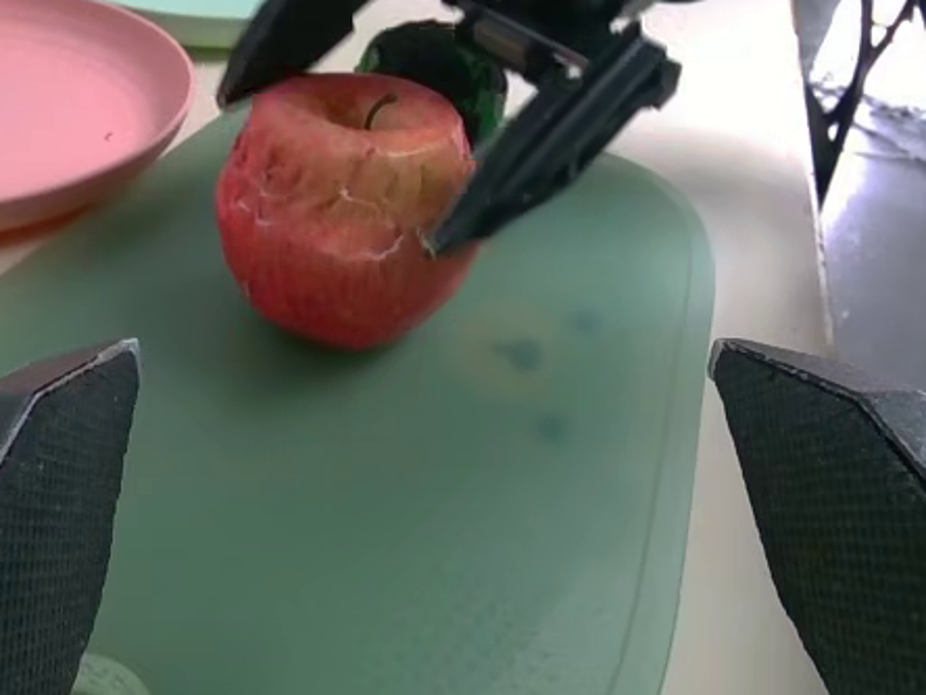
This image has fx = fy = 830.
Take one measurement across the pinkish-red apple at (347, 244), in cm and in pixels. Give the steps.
True span ≈ 7.7 cm
Endpoints: (347, 74), (347, 349)
Span in pixels = 349 − 74 = 275 px
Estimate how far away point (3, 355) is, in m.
0.234
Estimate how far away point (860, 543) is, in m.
0.073
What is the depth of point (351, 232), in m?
0.206
